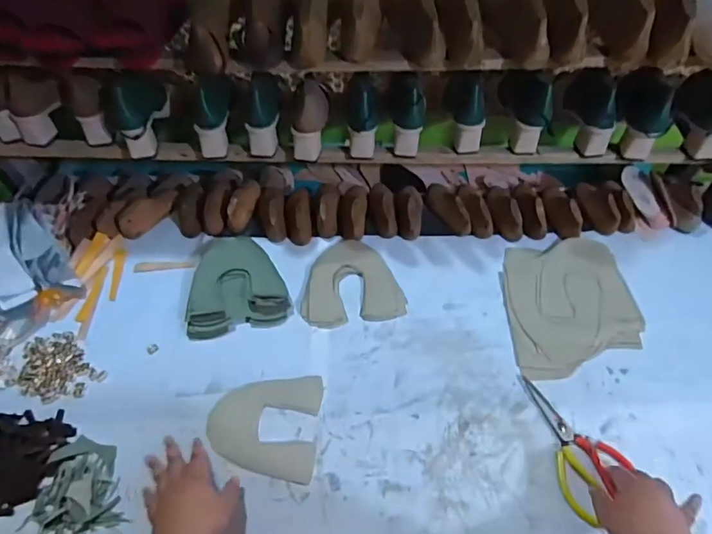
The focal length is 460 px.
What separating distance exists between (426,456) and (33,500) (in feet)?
1.791

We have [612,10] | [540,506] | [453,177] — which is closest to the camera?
[540,506]

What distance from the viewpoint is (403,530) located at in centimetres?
60.4

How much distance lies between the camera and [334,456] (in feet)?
2.167

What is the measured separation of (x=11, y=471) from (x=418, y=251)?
0.712 m

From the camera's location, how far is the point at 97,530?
60.3 cm

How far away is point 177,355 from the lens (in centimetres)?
75.8

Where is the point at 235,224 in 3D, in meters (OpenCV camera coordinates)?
(-0.235, -0.082, 0.901)

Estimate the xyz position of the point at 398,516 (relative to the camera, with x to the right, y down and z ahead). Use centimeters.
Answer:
(5.7, 33.2, 61.2)

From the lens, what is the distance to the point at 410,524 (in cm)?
60.7

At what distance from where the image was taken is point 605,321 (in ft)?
2.544

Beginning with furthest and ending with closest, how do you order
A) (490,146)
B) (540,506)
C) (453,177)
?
(453,177) → (490,146) → (540,506)

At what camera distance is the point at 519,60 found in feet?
2.317

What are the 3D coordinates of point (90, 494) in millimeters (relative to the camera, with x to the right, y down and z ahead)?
(-359, 308, 625)

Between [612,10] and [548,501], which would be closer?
[548,501]

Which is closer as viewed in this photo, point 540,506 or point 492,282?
point 540,506

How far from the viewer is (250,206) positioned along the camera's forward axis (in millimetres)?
929

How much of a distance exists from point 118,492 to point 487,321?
2.005ft

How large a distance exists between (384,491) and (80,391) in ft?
1.616

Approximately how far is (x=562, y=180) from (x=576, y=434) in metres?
0.742

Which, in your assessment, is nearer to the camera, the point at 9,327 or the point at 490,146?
the point at 9,327

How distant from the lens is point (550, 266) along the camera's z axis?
0.845 metres

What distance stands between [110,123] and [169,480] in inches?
26.26
